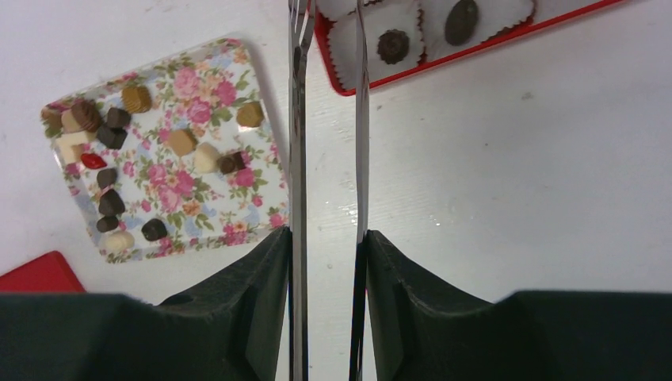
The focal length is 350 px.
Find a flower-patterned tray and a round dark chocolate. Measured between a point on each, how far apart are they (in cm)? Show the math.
Flower-patterned tray: pixel (218, 209), depth: about 40.8 cm
Round dark chocolate: pixel (393, 41), depth: about 30.0 cm
Offset in the image plane: about 24.4 cm
Depth offset = 40.8 - 30.0 = 10.8 cm
Total distance = sqrt(offset in the image plane^2 + depth offset^2) = sqrt(24.4^2 + 10.8^2) = 26.7 cm
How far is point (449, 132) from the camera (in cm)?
32.5
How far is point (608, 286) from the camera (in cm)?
32.9
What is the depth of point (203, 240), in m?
0.422
